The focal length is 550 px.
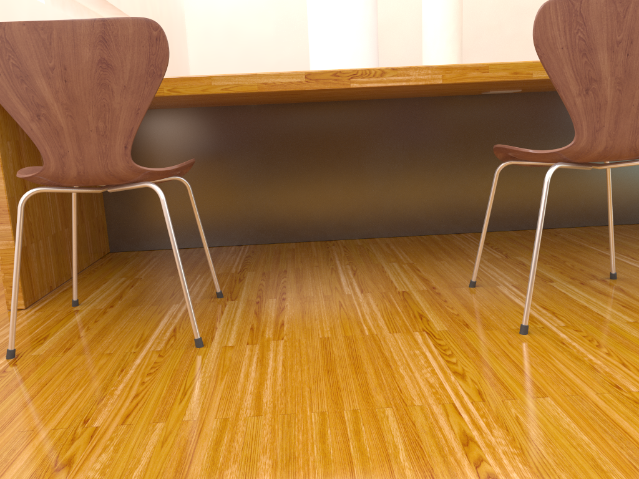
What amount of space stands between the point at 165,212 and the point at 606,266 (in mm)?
1328

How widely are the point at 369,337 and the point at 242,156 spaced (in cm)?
119

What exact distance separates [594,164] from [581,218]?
113 centimetres

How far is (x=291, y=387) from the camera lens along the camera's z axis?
101cm

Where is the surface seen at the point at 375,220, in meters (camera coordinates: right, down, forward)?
(0.23, -0.08, 2.27)

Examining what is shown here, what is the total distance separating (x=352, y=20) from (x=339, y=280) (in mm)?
2059

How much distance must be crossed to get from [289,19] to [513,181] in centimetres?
588

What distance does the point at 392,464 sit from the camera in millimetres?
766

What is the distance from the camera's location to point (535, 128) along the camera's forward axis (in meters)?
2.23

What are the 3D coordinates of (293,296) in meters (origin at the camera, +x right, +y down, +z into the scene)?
(-0.07, 0.16, 1.55)

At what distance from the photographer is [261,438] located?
846 millimetres

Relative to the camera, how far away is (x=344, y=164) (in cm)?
222

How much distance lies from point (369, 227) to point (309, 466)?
1.57m

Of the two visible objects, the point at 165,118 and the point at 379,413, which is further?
the point at 165,118

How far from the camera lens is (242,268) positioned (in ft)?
6.21

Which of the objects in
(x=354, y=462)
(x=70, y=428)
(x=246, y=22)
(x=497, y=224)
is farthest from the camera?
(x=246, y=22)

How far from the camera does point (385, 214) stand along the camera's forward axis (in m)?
2.27

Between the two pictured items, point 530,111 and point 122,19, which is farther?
point 530,111

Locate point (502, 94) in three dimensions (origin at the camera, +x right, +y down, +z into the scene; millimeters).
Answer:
(727, -576, 2197)

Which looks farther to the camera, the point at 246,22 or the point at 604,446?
the point at 246,22

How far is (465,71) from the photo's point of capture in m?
1.47

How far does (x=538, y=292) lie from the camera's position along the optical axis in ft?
4.86

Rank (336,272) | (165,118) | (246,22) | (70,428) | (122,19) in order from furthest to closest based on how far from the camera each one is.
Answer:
(246,22)
(165,118)
(336,272)
(122,19)
(70,428)
